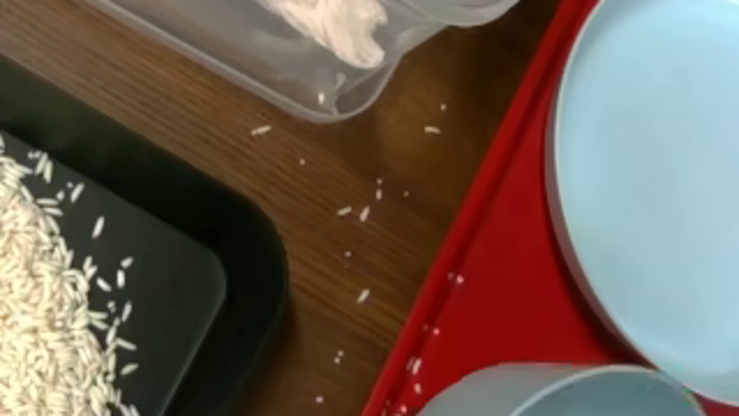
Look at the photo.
what is distance of the spot at pixel [239, 204] to the camera From where the picture was taken, the spot at pixel [239, 204] is about 214 mm away.
Looking at this photo, what's the depth of the spot at pixel [714, 278]? The camera is separated from the spot at pixel [714, 278] by 316 mm.
Which has the larger depth value, the spot at pixel [707, 375] or the spot at pixel [24, 364]? Given the spot at pixel [707, 375] and the spot at pixel [24, 364], the farther one from the lens is the spot at pixel [707, 375].
How far from the spot at pixel [239, 204] is the spot at pixel [714, 278]? Between the spot at pixel [714, 278] and the spot at pixel [239, 204], the distance is 208 mm.
What's the difference between how far the spot at pixel [167, 65] is and how far the spot at pixel [49, 375] is from the camera? From the viewpoint, the spot at pixel [167, 65] is farther than the spot at pixel [49, 375] by approximately 33 mm.
